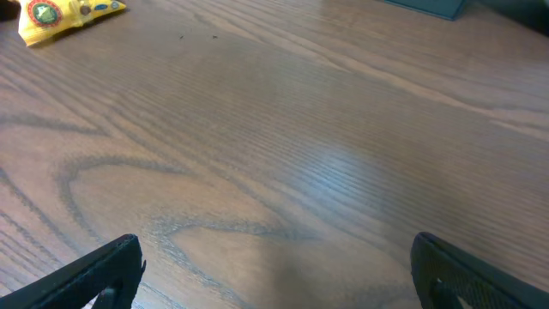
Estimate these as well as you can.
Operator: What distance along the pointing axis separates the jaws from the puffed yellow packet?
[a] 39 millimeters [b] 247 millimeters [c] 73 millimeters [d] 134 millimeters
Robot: b
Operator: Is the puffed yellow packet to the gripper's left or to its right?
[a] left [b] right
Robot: a
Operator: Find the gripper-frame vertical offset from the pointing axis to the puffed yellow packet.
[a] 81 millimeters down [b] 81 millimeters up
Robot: b
